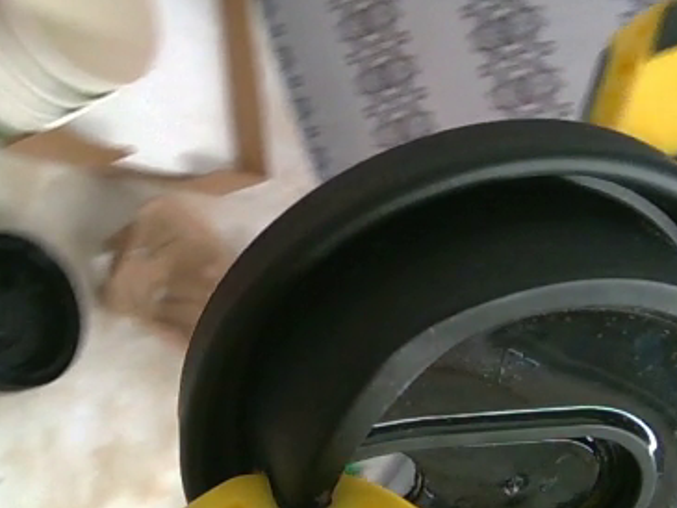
less depth (the spot at pixel <384, 457> vs the spot at pixel <6, 468>) = spot at pixel <384, 457>
less depth (the spot at pixel <297, 488> vs the spot at pixel <581, 507>) = spot at pixel <297, 488>
less depth (the spot at pixel <384, 390> vs the spot at pixel <332, 114>) = spot at pixel <384, 390>
the spot at pixel <242, 377> distance from lens (cm) = 8.9
distance between the spot at pixel <581, 507> and the spot at pixel <6, 468> (cm) = 38.0
the spot at pixel <384, 457> / the spot at pixel <332, 114> distance (cm) = 73.8
